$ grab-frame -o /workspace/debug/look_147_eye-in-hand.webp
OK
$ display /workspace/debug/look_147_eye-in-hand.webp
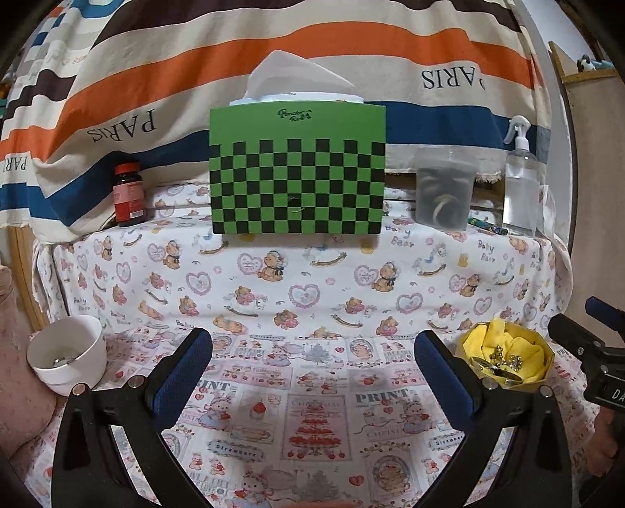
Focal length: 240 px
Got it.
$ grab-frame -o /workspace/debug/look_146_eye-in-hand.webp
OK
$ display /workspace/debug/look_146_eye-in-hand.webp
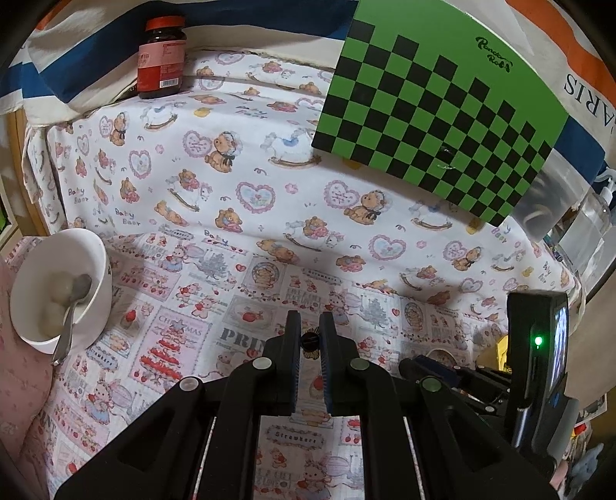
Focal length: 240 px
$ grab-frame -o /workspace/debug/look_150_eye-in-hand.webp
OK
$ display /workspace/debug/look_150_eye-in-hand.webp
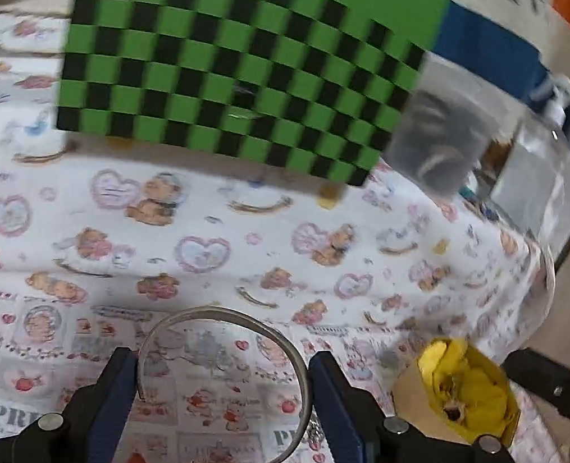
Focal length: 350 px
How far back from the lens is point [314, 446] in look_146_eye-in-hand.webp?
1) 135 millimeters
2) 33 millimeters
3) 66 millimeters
1)

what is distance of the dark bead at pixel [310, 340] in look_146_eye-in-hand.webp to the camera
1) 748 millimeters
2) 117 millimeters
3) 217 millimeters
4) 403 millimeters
2)

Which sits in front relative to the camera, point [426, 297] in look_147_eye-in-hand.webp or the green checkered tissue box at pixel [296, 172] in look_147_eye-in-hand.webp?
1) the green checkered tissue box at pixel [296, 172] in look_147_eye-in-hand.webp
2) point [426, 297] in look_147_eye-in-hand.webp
1)

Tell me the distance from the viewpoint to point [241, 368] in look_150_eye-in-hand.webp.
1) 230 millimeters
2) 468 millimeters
1)

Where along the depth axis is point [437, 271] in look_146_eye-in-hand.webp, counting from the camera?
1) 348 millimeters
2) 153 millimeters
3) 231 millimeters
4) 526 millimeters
3)

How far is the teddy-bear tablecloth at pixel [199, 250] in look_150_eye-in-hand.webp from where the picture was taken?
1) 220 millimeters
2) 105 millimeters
1)

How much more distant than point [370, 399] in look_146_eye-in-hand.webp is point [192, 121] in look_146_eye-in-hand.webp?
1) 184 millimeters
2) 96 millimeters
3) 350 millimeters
2)

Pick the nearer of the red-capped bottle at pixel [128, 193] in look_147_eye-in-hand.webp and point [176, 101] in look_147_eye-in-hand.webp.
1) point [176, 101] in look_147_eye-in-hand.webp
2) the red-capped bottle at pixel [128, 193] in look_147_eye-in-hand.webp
1)

